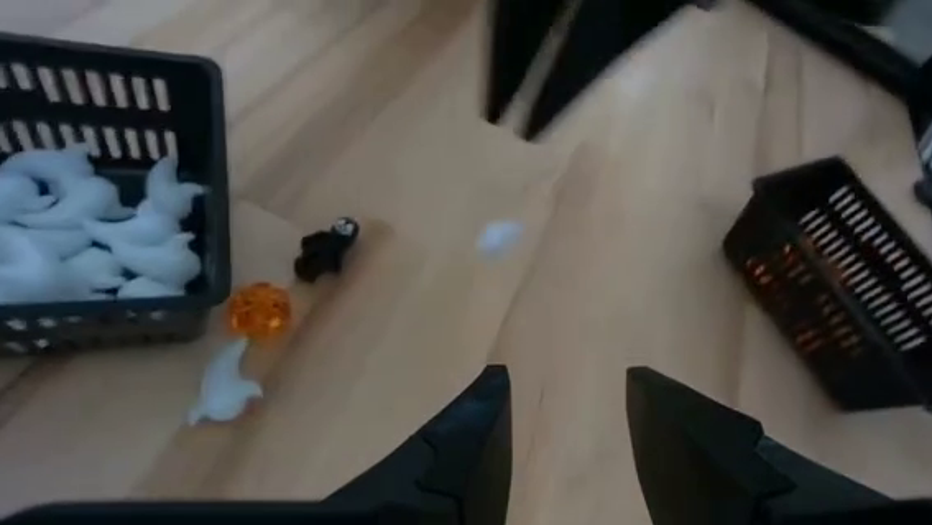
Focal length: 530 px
Q1. To get to the black trinket seen at column 326, row 249, does the white ghost seen at column 222, row 387 need to travel up or down in the frame?
A1. up

Q2. Is a gripper opening of 1.5 in too small to fit around the black trinket seen at column 326, row 249?
A2. nope

